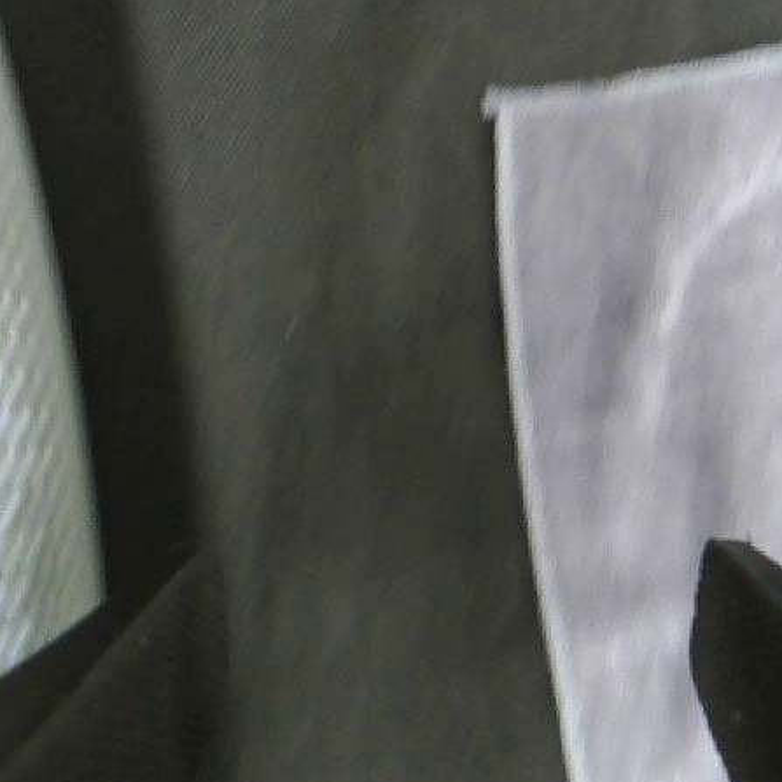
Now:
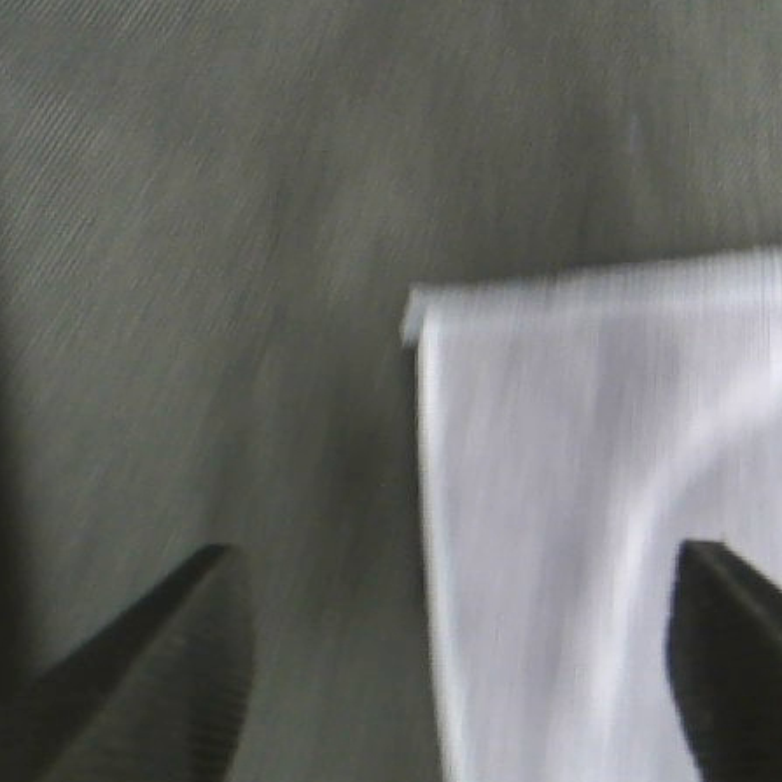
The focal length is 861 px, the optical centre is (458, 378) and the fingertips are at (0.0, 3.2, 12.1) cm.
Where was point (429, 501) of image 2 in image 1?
[505, 251]
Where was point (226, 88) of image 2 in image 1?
out of view
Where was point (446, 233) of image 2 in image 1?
[519, 22]
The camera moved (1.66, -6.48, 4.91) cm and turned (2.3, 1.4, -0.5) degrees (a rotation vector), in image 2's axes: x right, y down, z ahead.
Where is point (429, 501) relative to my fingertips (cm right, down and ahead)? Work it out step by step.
In image 1: (505, 251)
Lens distortion: small
Without the rotation = (505, 251) rotated by (-2.3, -1.4, 0.5) degrees = (485, 287)
Parallax in y = 287 - 501 = -214 px
Pixels from centre = 287 - 378 = -91 px
Depth = (focal length × move down - pixels from centre × move ahead) / parallax = (861 × (-6.48) - (-91) × 4.91) / (-214) = (-5579.28 - (-446.81)) / (-214) = -5132.47 / (-214) = 24.0 cm
Right of the camera = (x - centre x) × depth / focal length = (429 - 458) × 24.0 / 861 = -0.8 cm
Down from the camera = (y - centre y) × depth / focal length = (501 - 378) × 24.0 / 861 = 3.4 cm
From the fingertips = (right, down, depth) - fingertips = (-0.8, 3.4, 24.0) - (0.0, 3.2, 12.1) = (-0.8, 0.2, 11.9) cm
Between the fingers? no
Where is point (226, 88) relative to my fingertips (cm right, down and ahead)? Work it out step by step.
In image 1: out of view, so can't triangulate
Depth ≈ 25.4 cm
Right of the camera = (x - centre x) × depth / focal length = (226 - 458) × 25.4 / 861 = -6.8 cm
Down from the camera = (y - centre y) × depth / focal length = (88 - 378) × 25.4 / 861 = -8.6 cm
From the fingertips = (right, down, depth) - fingertips = (-6.8, -8.6, 25.4) - (0.0, 3.2, 12.1) = (-6.8, -11.8, 13.3) cm
Between the fingers? no
